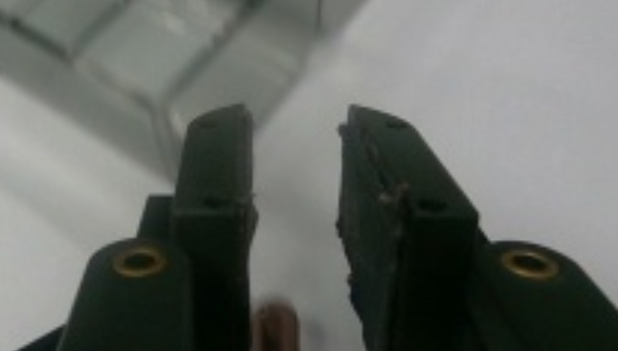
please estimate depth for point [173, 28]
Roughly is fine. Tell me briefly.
From the viewpoint of this photo, point [173, 28] is 7in away.
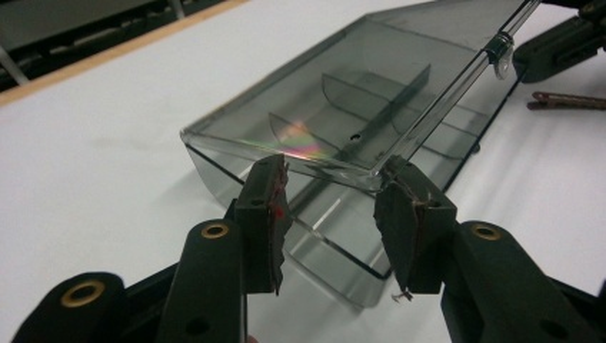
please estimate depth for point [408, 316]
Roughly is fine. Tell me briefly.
From the viewpoint of this photo, point [408, 316] is 6in away.
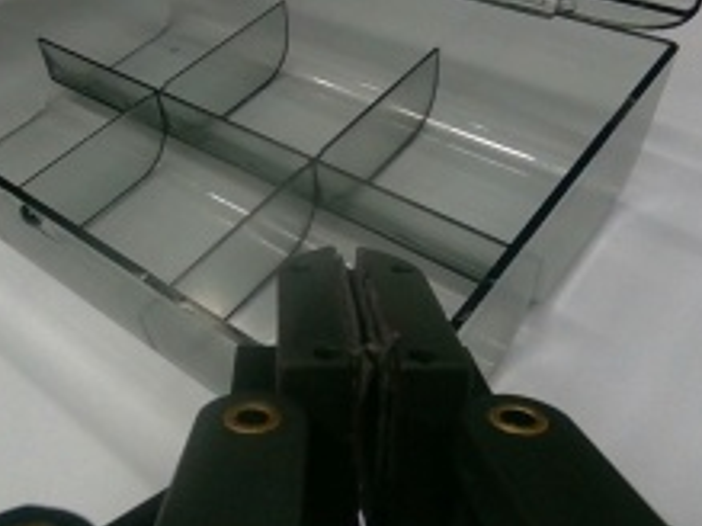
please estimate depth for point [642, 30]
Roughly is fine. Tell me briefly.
From the viewpoint of this photo, point [642, 30] is 7in away.
